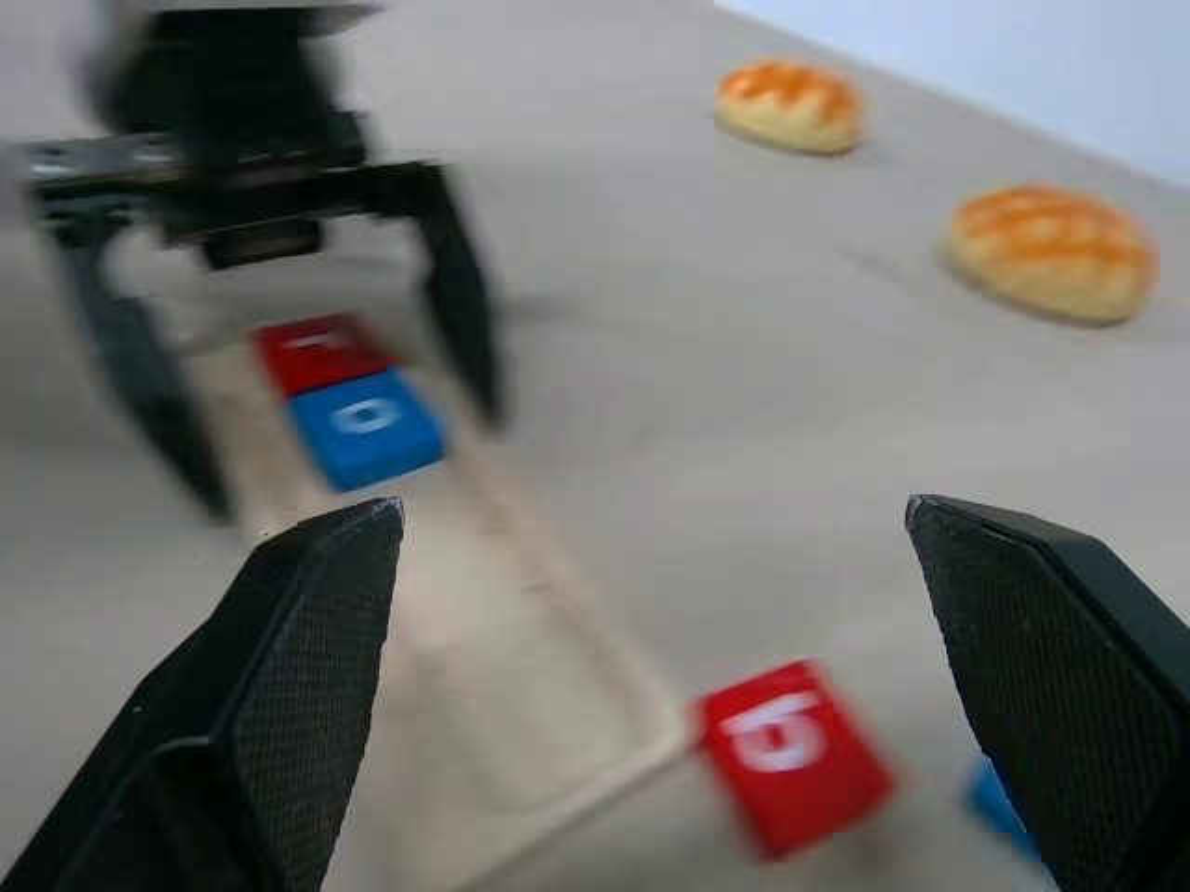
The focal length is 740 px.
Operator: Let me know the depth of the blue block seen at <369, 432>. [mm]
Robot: approx. 191 mm
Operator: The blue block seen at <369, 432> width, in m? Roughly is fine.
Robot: approx. 0.03 m
